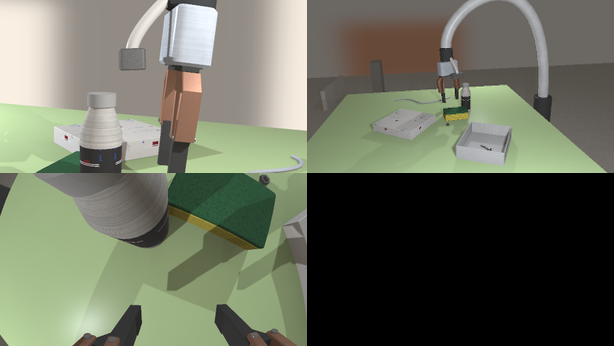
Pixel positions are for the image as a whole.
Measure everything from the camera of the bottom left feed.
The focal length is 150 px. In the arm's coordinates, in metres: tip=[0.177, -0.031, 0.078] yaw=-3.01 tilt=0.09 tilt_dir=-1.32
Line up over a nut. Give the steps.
Nut: pixel (265, 179)
Where the gripper would land: (177, 303)
Error right in the picture: about 0.120 m
Error up in the picture: about 0.156 m
Picture right, in the arm's axes = (cos(yaw), sin(yaw)) = (cos(-3.01), sin(-3.01)) = (-0.991, -0.131)
Picture up, in the arm's axes = (-sin(yaw), cos(yaw)) = (0.131, -0.991)
Move = error right * picture right + error up * picture up = 0.120 * (-0.991, -0.131) + 0.156 * (0.131, -0.991) = (-0.098, -0.170) m
New position = tip + move = (0.177, -0.031) + (-0.098, -0.170) = (0.079, -0.201) m
Distance to move = sqrt((-0.098)^2 + (-0.170)^2) = 0.196 m
Already lined up (within 0.02 m)? 0.196 >= 0.02, so no
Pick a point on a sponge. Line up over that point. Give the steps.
Sponge: pixel (222, 201)
Where the gripper would land: (177, 303)
Error right in the picture: about 0.037 m
Error up in the picture: about 0.098 m
Picture right, in the arm's axes = (cos(yaw), sin(yaw)) = (cos(-3.01), sin(-3.01)) = (-0.991, -0.131)
Picture up, in the arm's axes = (-sin(yaw), cos(yaw)) = (0.131, -0.991)
Move = error right * picture right + error up * picture up = 0.037 * (-0.991, -0.131) + 0.098 * (0.131, -0.991) = (-0.024, -0.102) m
New position = tip + move = (0.177, -0.031) + (-0.024, -0.102) = (0.153, -0.133) m
Distance to move = sqrt((-0.024)^2 + (-0.102)^2) = 0.105 m
Already lined up (within 0.02 m)? 0.105 >= 0.02, so no
